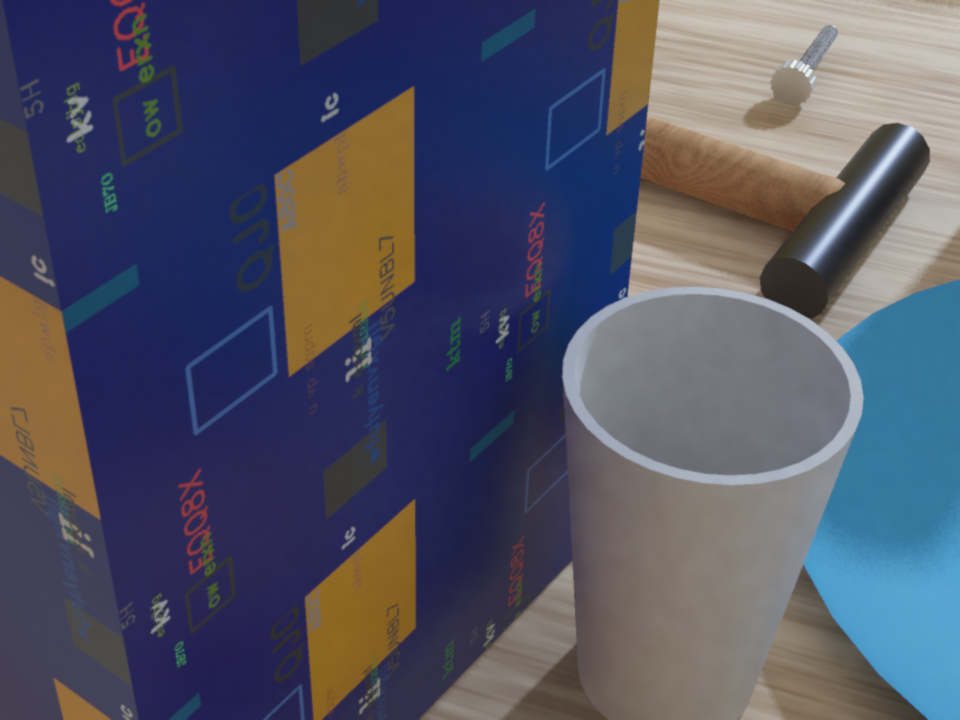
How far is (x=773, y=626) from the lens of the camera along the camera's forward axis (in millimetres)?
419

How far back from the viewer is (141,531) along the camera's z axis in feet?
0.98

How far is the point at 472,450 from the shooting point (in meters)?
0.40

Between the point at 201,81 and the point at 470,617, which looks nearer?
the point at 201,81

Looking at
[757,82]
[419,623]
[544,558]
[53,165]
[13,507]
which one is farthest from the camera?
[757,82]

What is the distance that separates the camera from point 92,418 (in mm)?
273

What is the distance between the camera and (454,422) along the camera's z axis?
38.7 centimetres

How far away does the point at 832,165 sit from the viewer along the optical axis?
2.188 feet

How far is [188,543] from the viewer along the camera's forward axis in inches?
12.33

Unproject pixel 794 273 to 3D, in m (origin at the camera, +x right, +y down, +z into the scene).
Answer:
(0.114, -0.031, 0.575)

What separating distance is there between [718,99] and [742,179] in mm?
96

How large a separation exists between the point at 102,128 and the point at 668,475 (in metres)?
0.17

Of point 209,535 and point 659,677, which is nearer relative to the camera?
point 209,535

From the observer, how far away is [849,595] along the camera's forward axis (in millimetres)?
466

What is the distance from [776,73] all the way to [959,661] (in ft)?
1.06

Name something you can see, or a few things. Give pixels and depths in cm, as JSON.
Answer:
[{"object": "bolt", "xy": [800, 75], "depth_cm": 69.1}]

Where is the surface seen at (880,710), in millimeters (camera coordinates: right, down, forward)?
(115, 100, 452)

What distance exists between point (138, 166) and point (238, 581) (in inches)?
4.37
